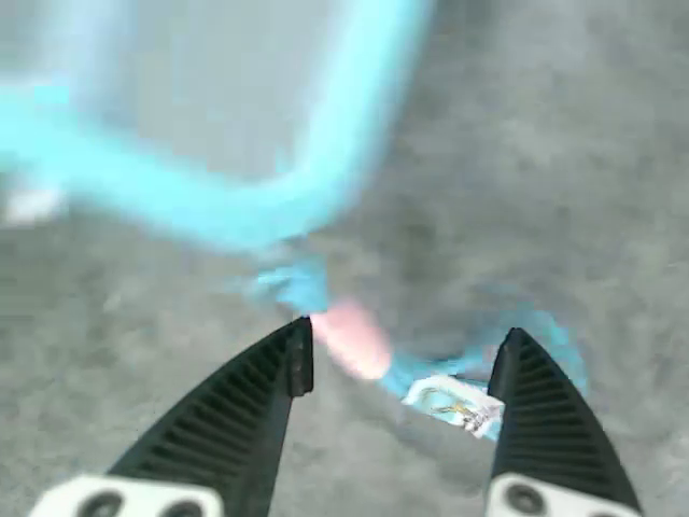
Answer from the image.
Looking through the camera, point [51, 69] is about 0.154 m away.
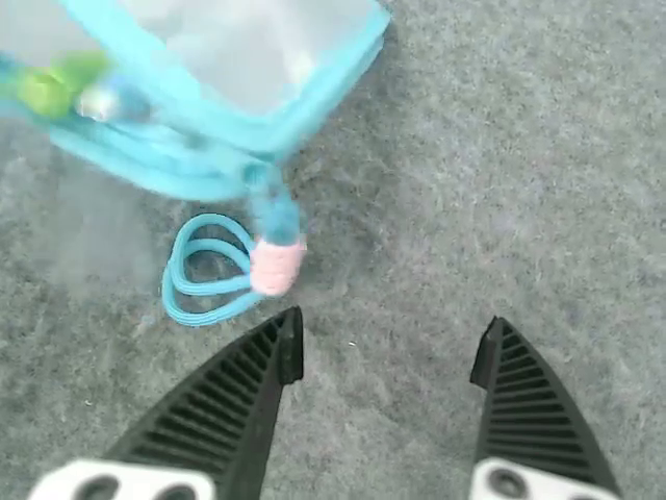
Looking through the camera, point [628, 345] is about 0.237 m away.
